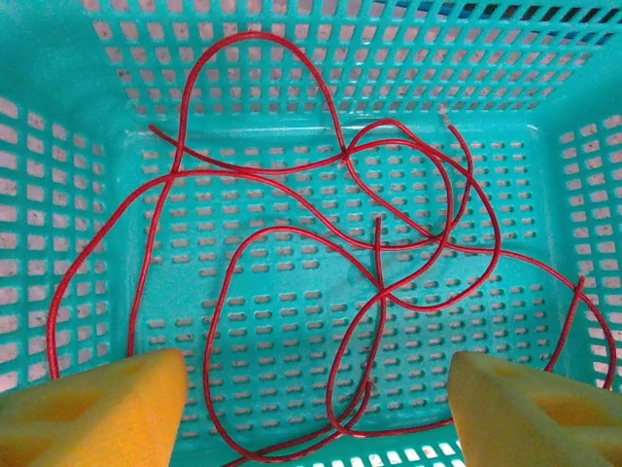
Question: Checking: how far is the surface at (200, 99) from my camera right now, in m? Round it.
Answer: 0.20

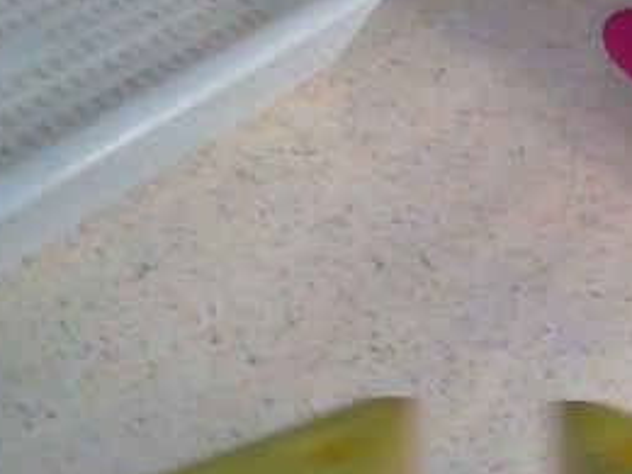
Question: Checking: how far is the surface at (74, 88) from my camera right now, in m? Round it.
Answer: 0.46

